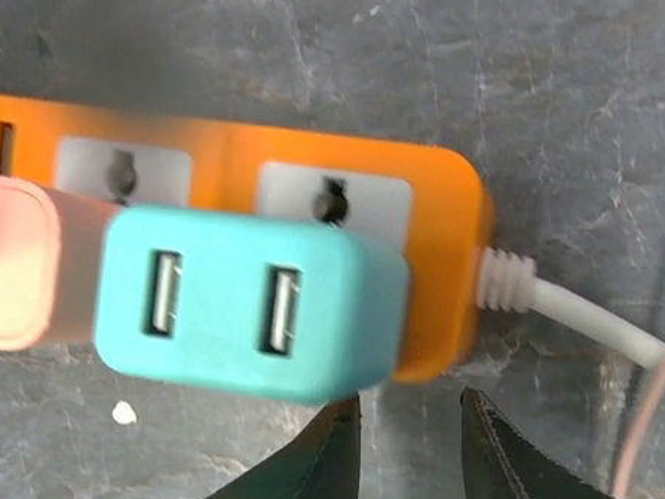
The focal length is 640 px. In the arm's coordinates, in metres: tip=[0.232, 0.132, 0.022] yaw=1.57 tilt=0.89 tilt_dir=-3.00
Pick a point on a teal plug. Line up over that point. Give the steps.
Teal plug: at (251, 305)
Where the gripper would land: (423, 397)
Error right in the picture ~ -0.011 m
Error up in the picture ~ 0.021 m
Picture right, in the arm's axes = (cos(yaw), sin(yaw)) = (cos(1.57), sin(1.57)) = (0.001, 1.000)
Picture up, in the arm's axes = (-sin(yaw), cos(yaw)) = (-1.000, 0.001)
Move = error right * picture right + error up * picture up = -0.011 * (0.001, 1.000) + 0.021 * (-1.000, 0.001) = (-0.021, -0.011) m
New position = tip + move = (0.232, 0.132) + (-0.021, -0.011) = (0.211, 0.121) m
Length of the move = sqrt((-0.021)**2 + (-0.011)**2) = 0.024 m
Lined up already (within 0.02 m)? 0.024 >= 0.02, so no
